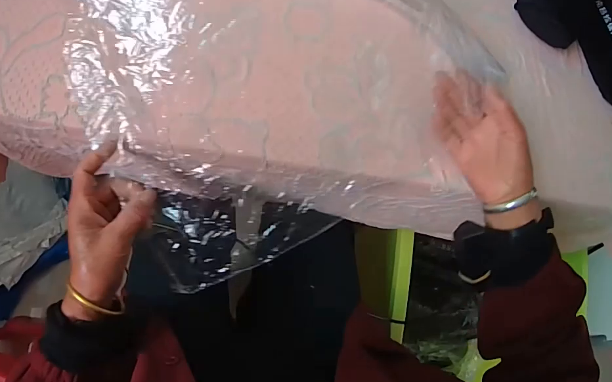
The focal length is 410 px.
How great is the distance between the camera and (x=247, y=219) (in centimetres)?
35.1

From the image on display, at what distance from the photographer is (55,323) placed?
11.30 inches

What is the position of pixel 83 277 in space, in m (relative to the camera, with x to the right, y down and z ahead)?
(-0.183, 0.079, 0.299)

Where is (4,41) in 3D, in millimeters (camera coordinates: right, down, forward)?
(-322, -157, 324)

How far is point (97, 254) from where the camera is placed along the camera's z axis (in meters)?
0.299

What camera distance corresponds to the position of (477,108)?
15.12 inches

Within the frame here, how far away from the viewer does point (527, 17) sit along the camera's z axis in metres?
0.508

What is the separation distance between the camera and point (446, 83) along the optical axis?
1.299 feet

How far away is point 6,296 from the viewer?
2.630ft

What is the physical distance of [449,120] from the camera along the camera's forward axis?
40.0 centimetres

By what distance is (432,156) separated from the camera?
40.5 centimetres

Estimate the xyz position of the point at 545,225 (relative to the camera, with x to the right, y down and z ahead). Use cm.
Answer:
(24.3, 4.3, 35.3)
